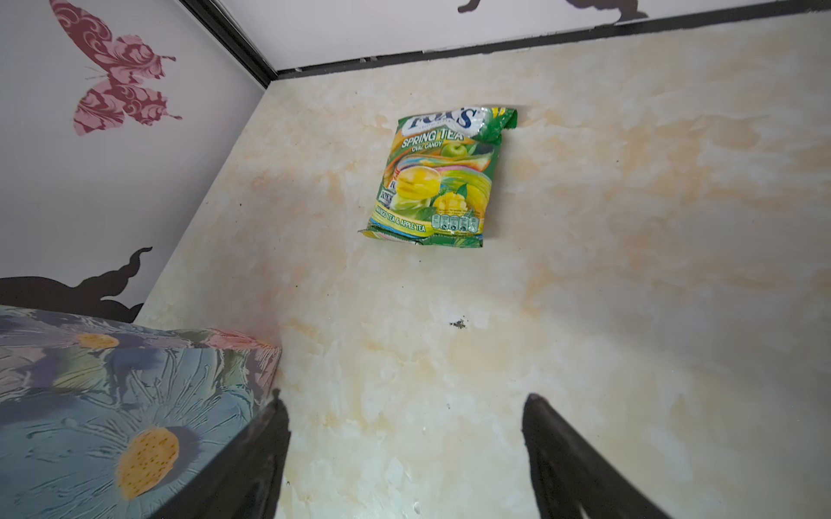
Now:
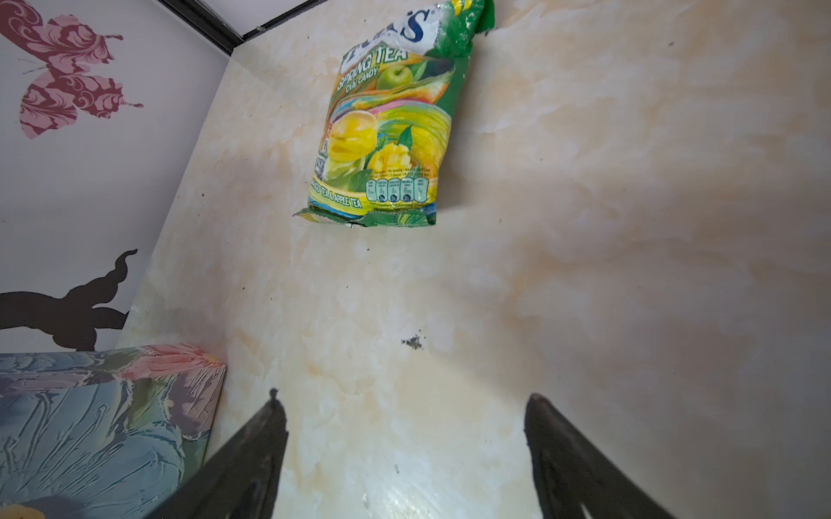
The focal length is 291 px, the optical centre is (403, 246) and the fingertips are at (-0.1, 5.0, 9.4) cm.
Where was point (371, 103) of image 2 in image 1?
[436, 164]
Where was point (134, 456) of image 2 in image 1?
[226, 408]
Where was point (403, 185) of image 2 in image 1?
[461, 220]
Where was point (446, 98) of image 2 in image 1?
[489, 169]
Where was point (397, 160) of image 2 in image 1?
[456, 204]
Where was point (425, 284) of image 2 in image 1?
[467, 286]
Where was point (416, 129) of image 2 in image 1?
[470, 186]
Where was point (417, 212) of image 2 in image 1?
[473, 238]
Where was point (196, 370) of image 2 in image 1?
[261, 348]
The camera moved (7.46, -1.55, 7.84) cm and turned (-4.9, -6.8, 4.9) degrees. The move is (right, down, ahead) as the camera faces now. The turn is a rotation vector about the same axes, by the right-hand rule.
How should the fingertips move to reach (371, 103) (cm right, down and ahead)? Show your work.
Match in image 1: (436, 164)
Lens distortion: small
With the camera's turn undone = (436, 164) rotated by (4.9, 6.8, -4.9) degrees = (464, 130)
Parallax in x = 464 - 371 = 93 px
Pixels from centre = 464 - 403 = 61 px
Depth = (focal length * move right - pixels from centre * move ahead) / parallax = (291 * 7.46 - 61 * 7.84) / 93 = (2170.86 - 478.24) / 93 = 1692.62 / 93 = 18.2 cm
Right of the camera ≈ -2.0 cm
Down from the camera ≈ -8.4 cm
Offset = (right, down, depth) - fingertips = (-2.0, -8.4, 18.2) - (-0.1, 5.0, 9.4) = (-1.9, -13.4, 8.8) cm
If I closed now, would that point be between the fingertips? no
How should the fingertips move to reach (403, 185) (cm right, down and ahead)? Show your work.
Match in image 1: (461, 220)
Lens distortion: small
With the camera's turn undone = (461, 220) rotated by (4.9, 6.8, -4.9) degrees = (495, 187)
Parallax in x = 495 - 403 = 92 px
Pixels from centre = 495 - 403 = 92 px
Depth = (focal length * move right - pixels from centre * move ahead) / parallax = (291 * 7.46 - 92 * 7.84) / 92 = (2170.86 - 721.28) / 92 = 1449.58 / 92 = 15.8 cm
Right of the camera ≈ 0.0 cm
Down from the camera ≈ -3.1 cm
Offset = (right, down, depth) - fingertips = (0.0, -3.1, 15.8) - (-0.1, 5.0, 9.4) = (0.1, -8.1, 6.4) cm
If I closed now, would that point be between the fingertips? no
